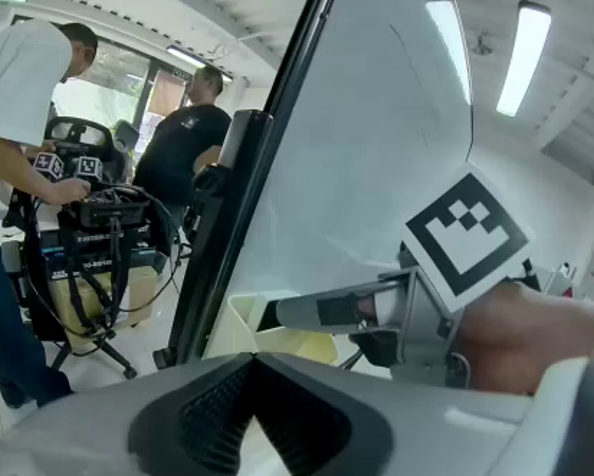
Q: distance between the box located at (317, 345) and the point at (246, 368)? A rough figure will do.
7 in
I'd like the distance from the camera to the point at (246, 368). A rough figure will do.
4 in
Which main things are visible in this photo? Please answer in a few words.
Two people, an office chair, a whiteboard, gripper devices, square markers, ceiling lights
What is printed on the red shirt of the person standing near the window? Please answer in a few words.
The shirt is black, not red.
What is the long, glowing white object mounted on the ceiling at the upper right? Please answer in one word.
Light
